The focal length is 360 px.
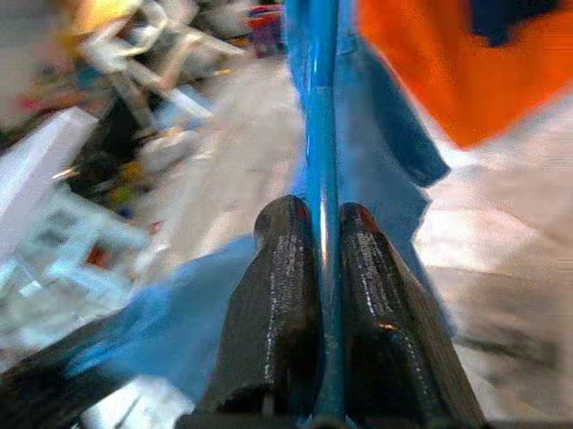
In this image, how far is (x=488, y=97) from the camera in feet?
2.57

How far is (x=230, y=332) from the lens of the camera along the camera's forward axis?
5.9 cm

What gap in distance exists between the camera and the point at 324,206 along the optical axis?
0.09 m

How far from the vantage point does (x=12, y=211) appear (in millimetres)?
539

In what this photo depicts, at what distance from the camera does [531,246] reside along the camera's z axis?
75.7 centimetres

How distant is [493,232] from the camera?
0.81m

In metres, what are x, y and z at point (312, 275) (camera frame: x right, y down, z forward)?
(0.005, 0.012, 0.067)

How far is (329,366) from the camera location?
66 mm

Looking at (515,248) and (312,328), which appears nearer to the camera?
(312,328)

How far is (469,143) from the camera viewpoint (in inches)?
33.84

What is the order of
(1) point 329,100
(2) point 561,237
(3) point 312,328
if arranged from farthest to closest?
(2) point 561,237
(1) point 329,100
(3) point 312,328

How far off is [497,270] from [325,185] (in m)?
0.82

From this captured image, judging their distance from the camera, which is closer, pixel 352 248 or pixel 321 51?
pixel 352 248

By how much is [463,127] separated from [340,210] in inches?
33.79

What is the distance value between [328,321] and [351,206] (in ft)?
0.10

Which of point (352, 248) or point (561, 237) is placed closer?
point (352, 248)

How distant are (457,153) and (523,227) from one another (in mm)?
269

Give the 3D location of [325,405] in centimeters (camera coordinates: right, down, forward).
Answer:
(0.7, 3.4, 6.3)

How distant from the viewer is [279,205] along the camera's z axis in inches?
3.58

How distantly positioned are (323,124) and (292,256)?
4.9cm

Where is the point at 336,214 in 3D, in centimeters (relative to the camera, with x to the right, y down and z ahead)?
(1.1, 0.1, 8.4)

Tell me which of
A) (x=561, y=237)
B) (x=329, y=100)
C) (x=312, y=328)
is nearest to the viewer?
(x=312, y=328)

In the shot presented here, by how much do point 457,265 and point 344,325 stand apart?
0.85 m
